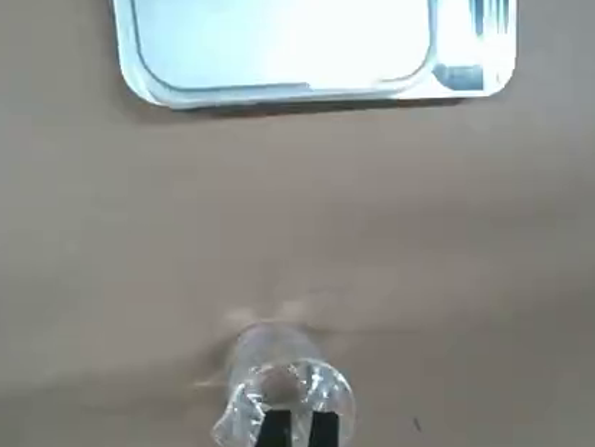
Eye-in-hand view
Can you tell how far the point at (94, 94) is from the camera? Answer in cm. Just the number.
28.8
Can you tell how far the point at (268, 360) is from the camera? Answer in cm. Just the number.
25.6
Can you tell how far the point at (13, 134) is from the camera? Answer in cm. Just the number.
28.3
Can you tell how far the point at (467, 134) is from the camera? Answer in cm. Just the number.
32.1
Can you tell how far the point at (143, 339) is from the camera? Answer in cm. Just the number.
30.1
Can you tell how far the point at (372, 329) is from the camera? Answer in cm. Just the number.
32.2
